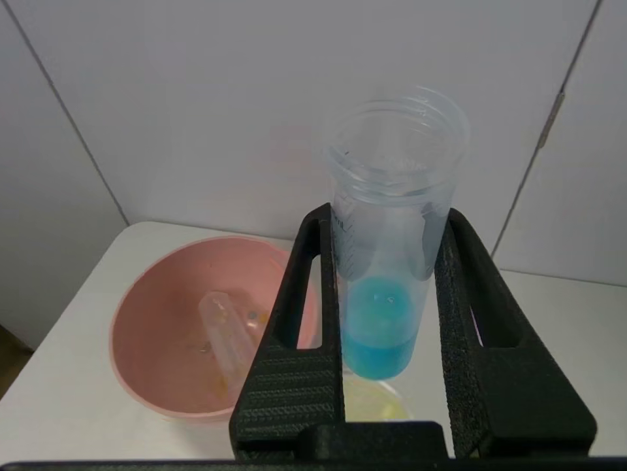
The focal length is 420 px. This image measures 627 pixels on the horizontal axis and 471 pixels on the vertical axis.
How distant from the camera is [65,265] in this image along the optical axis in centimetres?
61.4

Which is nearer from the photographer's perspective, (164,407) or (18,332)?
(164,407)

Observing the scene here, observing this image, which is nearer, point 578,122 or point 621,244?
point 578,122

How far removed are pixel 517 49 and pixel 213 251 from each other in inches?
10.86

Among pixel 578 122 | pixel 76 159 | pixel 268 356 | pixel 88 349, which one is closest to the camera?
pixel 268 356

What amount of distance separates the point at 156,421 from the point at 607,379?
1.247 feet

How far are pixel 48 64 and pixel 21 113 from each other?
0.075m

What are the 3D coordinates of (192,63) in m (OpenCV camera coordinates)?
(-0.088, -0.127, 0.319)

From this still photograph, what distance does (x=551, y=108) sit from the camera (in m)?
0.278

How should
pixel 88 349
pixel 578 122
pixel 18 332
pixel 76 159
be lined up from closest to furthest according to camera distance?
1. pixel 578 122
2. pixel 88 349
3. pixel 76 159
4. pixel 18 332

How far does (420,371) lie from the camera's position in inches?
14.08

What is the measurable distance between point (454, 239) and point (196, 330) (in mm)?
315

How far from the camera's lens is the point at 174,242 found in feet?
1.535

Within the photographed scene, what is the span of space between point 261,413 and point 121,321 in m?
0.283

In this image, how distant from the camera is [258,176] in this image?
39.6 centimetres

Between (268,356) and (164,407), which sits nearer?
(268,356)

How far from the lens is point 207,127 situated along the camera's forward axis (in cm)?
36.5

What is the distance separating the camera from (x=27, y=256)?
62.0 centimetres

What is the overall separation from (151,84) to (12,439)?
30.0 centimetres

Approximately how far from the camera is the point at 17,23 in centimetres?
32.8

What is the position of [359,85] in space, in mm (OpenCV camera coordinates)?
(34, -108, 301)

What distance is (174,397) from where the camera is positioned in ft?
1.064

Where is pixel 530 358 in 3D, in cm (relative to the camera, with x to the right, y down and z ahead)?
(3.9, 2.2, 7.2)
